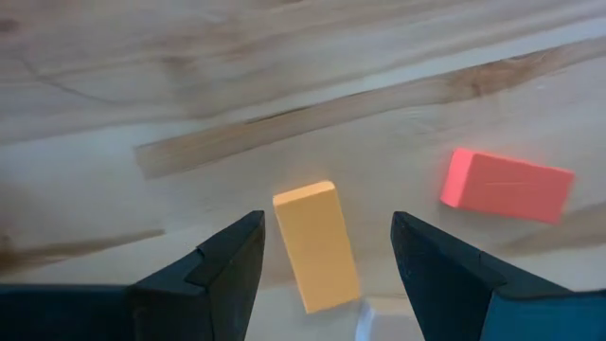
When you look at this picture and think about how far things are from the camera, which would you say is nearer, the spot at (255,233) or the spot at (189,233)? spot at (255,233)
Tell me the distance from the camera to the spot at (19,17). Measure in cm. 12.0
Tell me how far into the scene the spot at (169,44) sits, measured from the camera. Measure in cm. 13.0
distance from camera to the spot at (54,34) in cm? 12.3
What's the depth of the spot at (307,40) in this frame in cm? 13.9
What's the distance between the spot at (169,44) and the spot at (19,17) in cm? 5.5
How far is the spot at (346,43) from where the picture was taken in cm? 14.2
